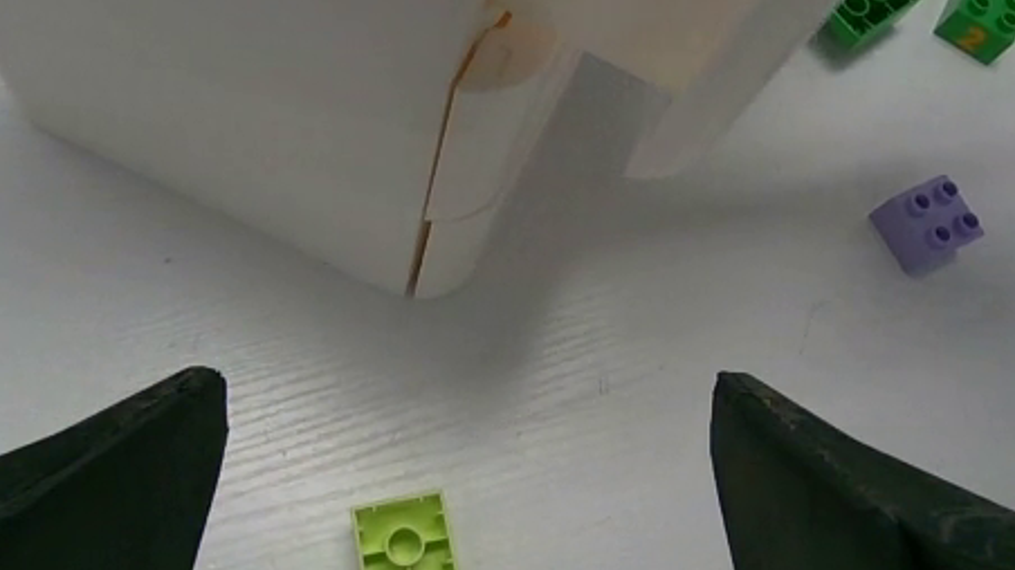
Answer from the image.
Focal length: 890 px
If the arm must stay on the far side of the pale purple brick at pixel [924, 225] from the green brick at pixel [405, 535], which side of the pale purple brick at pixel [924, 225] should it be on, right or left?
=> Right
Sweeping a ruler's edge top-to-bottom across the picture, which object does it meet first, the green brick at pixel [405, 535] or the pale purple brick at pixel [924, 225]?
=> The pale purple brick
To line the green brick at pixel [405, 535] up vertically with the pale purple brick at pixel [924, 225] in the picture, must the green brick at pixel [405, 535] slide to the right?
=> Yes
